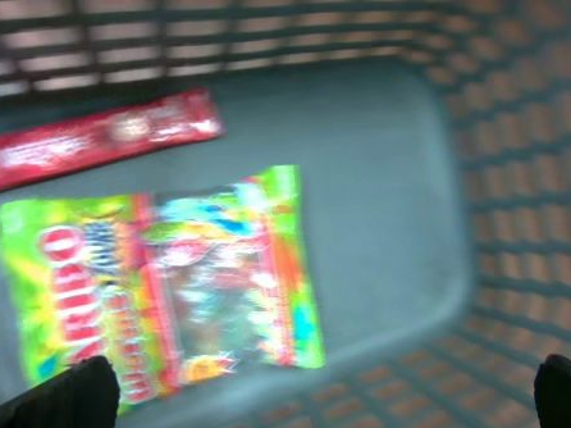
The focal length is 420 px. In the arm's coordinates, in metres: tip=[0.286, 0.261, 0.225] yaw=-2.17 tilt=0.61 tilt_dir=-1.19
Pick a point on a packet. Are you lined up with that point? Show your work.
Packet: pixel (87, 292)
Spot straight below the gripper: (223, 292)
Gap right in the image ≈ -0.078 m
Gap up in the image ≈ 0.002 m
Image right, in the arm's axes = (cos(yaw), sin(yaw)) = (cos(-2.17), sin(-2.17)) = (-0.564, -0.826)
Image up, in the arm's axes = (-sin(yaw), cos(yaw)) = (0.826, -0.564)
Move = gap right × image right + gap up × image up = -0.078 × (-0.564, -0.826) + 0.002 × (0.826, -0.564) = (0.046, 0.063) m
Target = tip + move = (0.286, 0.261) + (0.046, 0.063) = (0.332, 0.324) m
Length of the move = √(0.046² + 0.063²) = 0.078 m
Lined up (within 0.02 m)? 0.078 ≥ 0.02, so no
